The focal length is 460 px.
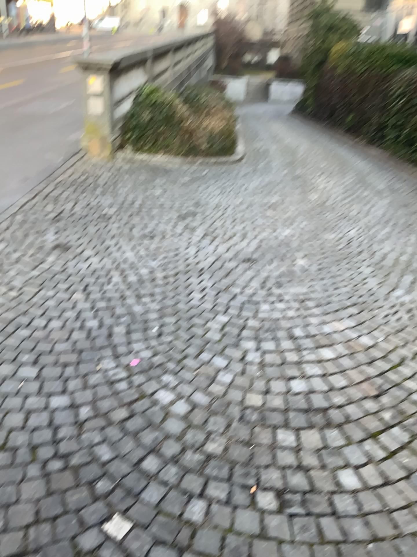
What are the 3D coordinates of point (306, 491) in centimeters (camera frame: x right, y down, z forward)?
(36, 80, 169)

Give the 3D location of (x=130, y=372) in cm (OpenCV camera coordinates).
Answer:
(-37, 48, 222)

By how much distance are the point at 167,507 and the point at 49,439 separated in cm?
57

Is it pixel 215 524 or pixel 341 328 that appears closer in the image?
pixel 215 524

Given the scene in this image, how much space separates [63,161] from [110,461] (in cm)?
384

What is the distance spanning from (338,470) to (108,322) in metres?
1.39

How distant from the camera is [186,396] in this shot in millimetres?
2100

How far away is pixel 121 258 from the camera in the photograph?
3.20 metres

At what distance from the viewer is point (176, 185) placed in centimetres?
459

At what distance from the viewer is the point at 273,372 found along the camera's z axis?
226 centimetres

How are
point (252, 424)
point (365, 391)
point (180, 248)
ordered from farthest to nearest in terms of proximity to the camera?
point (180, 248) > point (365, 391) > point (252, 424)

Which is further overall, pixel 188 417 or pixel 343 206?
pixel 343 206

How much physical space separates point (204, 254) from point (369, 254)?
4.21 ft

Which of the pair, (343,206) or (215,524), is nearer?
(215,524)

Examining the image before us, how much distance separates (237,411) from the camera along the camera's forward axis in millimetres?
2031

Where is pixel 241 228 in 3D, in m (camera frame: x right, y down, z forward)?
(0.28, -0.37, 3.86)

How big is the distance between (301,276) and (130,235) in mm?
1336

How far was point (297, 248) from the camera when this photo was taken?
3572 mm

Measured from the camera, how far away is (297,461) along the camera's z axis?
1.81 metres

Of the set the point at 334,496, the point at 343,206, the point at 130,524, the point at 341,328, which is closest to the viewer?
the point at 130,524

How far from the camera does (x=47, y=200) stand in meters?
4.01

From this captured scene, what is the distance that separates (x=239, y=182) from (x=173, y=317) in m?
2.59

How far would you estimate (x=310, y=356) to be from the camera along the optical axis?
7.76 ft
